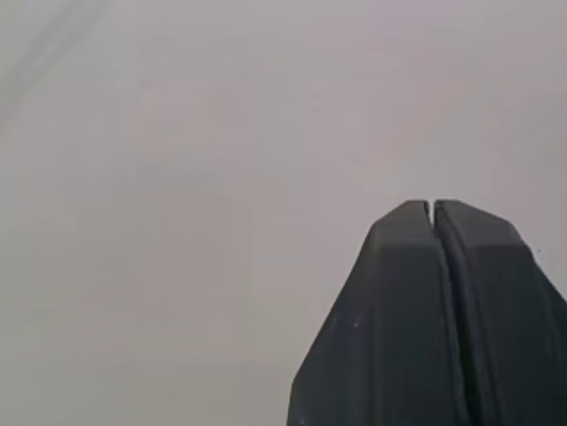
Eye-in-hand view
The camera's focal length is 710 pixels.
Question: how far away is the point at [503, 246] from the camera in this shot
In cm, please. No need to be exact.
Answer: 7

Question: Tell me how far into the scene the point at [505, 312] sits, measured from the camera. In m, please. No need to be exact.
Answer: 0.07

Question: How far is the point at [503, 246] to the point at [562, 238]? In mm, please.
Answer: 105

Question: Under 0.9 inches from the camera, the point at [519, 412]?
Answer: no

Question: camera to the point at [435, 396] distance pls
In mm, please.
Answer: 60

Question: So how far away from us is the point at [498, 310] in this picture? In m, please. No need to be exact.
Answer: 0.07

